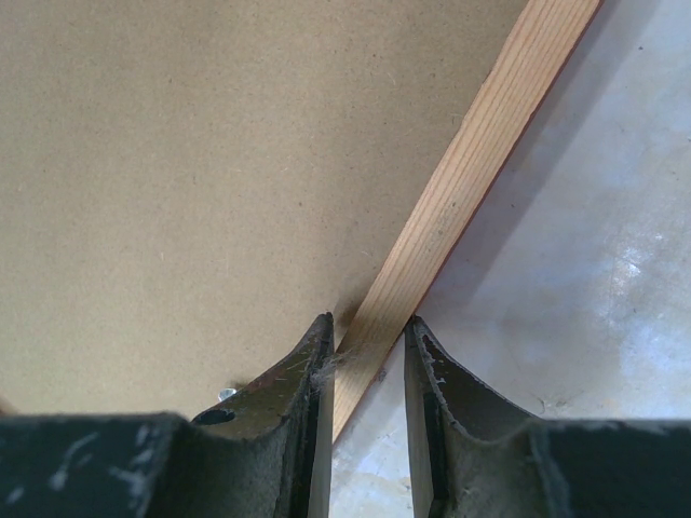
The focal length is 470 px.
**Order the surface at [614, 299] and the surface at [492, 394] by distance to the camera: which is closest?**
The surface at [492, 394].

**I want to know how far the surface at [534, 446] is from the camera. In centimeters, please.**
3.7cm.

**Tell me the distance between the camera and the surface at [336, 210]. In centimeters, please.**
14.6cm.

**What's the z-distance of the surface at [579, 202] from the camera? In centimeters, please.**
12.3cm.

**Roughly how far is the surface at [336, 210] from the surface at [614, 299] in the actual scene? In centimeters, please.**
8.5cm.

